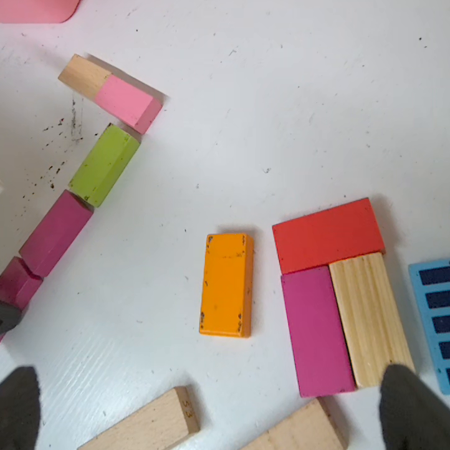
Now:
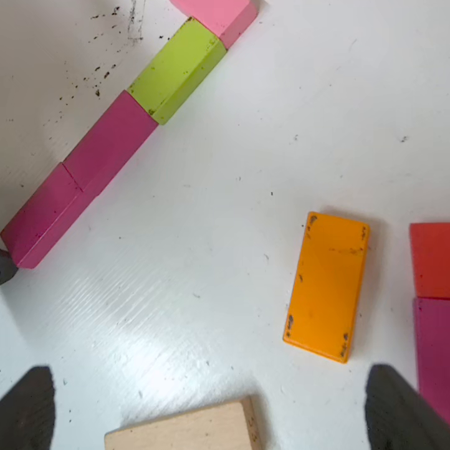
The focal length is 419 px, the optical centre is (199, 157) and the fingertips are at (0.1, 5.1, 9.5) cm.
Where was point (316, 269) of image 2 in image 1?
[215, 274]
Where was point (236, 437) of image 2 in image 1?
[173, 416]
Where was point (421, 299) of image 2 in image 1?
[284, 275]
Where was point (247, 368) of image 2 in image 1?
[182, 367]
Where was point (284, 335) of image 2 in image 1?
[199, 328]
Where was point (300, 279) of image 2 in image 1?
[206, 284]
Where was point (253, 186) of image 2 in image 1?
[172, 227]
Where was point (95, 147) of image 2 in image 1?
[43, 236]
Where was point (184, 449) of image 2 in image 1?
[137, 438]
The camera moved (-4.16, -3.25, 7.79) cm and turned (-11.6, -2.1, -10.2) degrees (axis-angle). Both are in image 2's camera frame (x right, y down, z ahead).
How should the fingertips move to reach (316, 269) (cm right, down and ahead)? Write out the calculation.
Same point in image 1: (215, 274)
Lens distortion: small
With the camera's turn undone = (215, 274) rotated by (11.6, 2.1, 10.2) degrees = (217, 189)
Parallax in x = 217 − 316 = -99 px
Pixels from centre = 217 − 199 = 18 px
Depth = (focal length × move right − pixels from centre × move ahead) / parallax = (419 × (-4.16) − 18 × 7.79) / (-99) = (-1743.04 − 140.22) / (-99) = -1883.26 / (-99) = 19.0 cm
Right of the camera ≈ 5.3 cm
Down from the camera ≈ 4.7 cm
Offset = (right, down, depth) − fingertips = (5.3, 4.7, 19.0) − (0.1, 5.1, 9.5) = (5.2, -0.4, 9.5) cm
Between the fingers? no
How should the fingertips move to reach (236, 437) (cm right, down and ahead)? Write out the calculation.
Same point in image 1: (173, 416)
Lens distortion: small
With the camera's turn undone = (173, 416) rotated by (11.6, 2.1, 10.2) degrees = (156, 304)
Parallax in y = 304 − 437 = -133 px
Pixels from centre = 304 − 157 = 147 px
Depth = (focal length × move down − pixels from centre × move ahead) / parallax = (419 × (-3.25) − 147 × 7.79) / (-133) = (-1361.75 − 1145.13) / (-133) = -2506.88 / (-133) = 18.8 cm
Right of the camera ≈ 1.7 cm
Down from the camera ≈ 11.7 cm
Offset = (right, down, depth) − fingertips = (1.7, 11.7, 18.8) − (0.1, 5.1, 9.5) = (1.6, 6.6, 9.3) cm
Between the fingers? no
